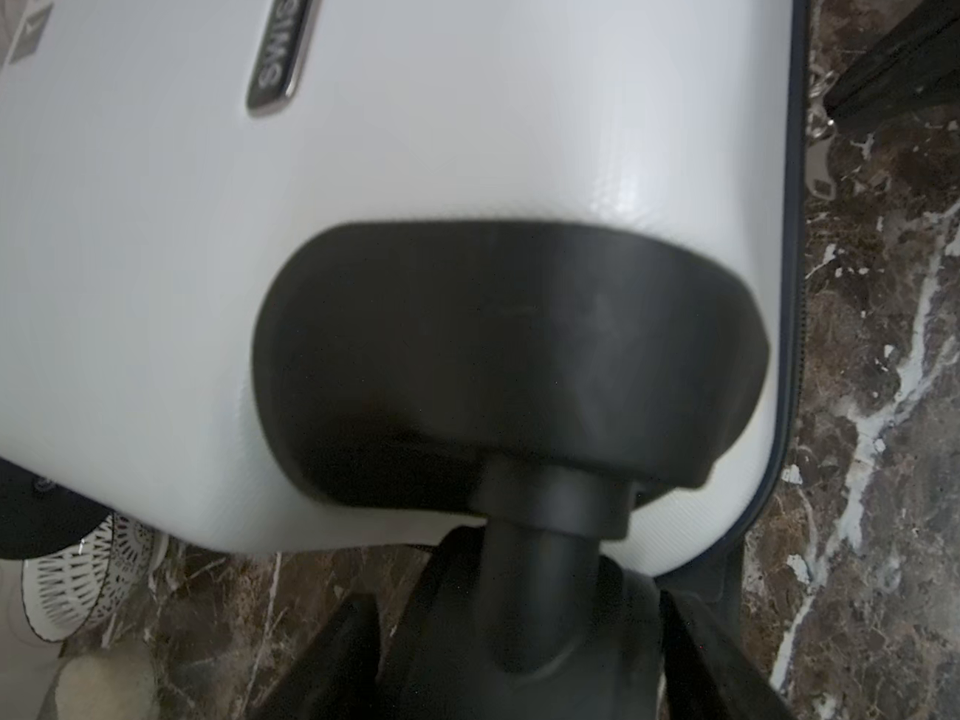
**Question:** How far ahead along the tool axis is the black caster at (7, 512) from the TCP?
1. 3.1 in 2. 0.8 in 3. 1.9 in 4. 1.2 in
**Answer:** 1

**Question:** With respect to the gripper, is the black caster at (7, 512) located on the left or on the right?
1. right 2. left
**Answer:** 2

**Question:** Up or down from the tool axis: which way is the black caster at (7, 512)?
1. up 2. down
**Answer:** 2

